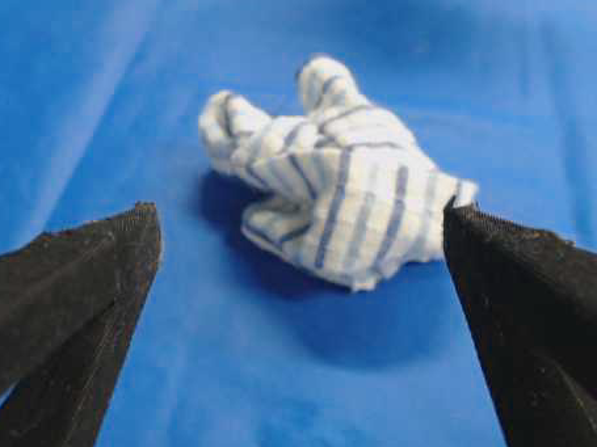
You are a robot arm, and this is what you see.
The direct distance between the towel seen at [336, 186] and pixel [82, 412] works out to 26.9 cm.
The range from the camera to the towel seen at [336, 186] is 39.1 cm.
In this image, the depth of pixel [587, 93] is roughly 53.8 cm.
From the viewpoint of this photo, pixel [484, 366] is 14.3 cm away.
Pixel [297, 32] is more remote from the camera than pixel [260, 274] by 14.5 cm.
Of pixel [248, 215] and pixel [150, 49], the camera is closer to pixel [248, 215].
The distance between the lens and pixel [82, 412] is 13.0 cm.
